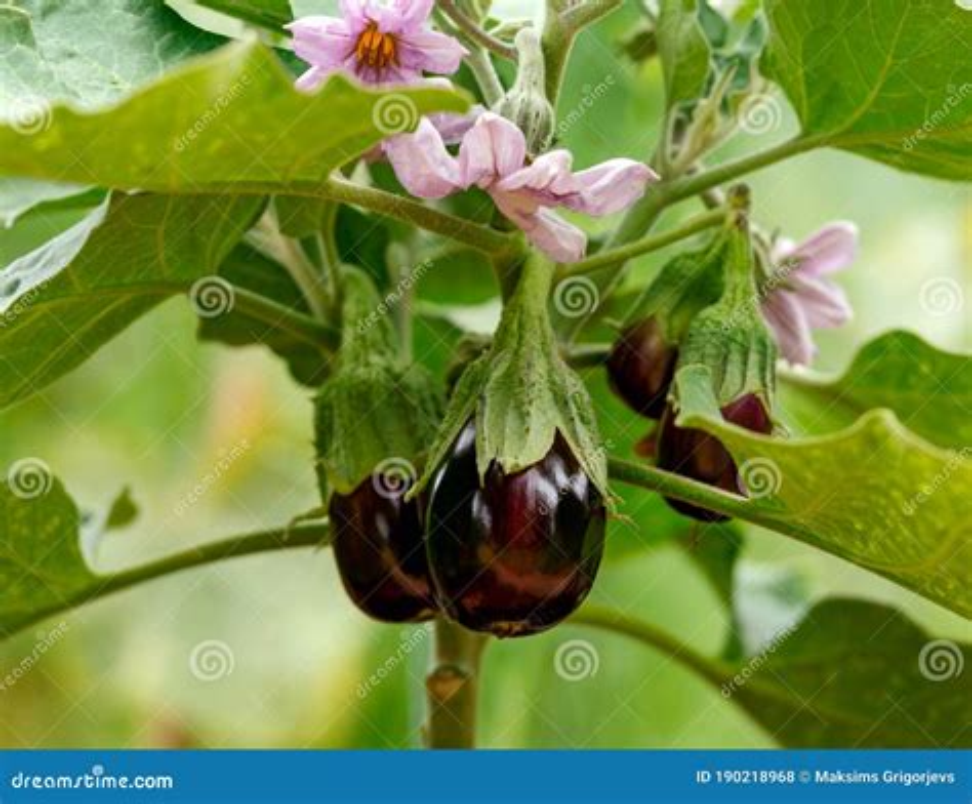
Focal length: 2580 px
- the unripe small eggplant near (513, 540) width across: 4.9 centimeters.
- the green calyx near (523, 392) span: 6.2 centimeters.
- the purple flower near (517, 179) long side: 7.1 centimeters.
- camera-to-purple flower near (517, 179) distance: 71.9 centimeters.
